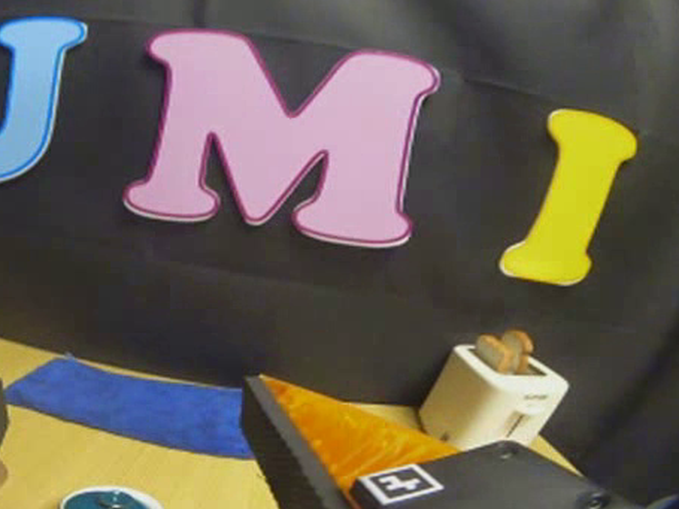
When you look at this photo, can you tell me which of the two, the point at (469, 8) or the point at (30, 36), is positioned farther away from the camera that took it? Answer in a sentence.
Of the point at (469, 8) and the point at (30, 36), the one sitting further away is the point at (469, 8).
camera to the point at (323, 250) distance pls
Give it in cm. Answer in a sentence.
The depth of the point at (323, 250) is 65.3 cm.
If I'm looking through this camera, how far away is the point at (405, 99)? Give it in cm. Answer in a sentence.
From where the picture was taken, the point at (405, 99) is about 63.3 cm away.
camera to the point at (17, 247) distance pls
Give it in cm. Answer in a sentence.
The distance from the camera to the point at (17, 247) is 58.3 cm.
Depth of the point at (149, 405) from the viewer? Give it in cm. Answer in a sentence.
By my estimate, the point at (149, 405) is 60.6 cm from the camera.
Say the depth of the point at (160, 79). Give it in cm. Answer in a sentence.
The camera's distance to the point at (160, 79) comes out to 57.1 cm.
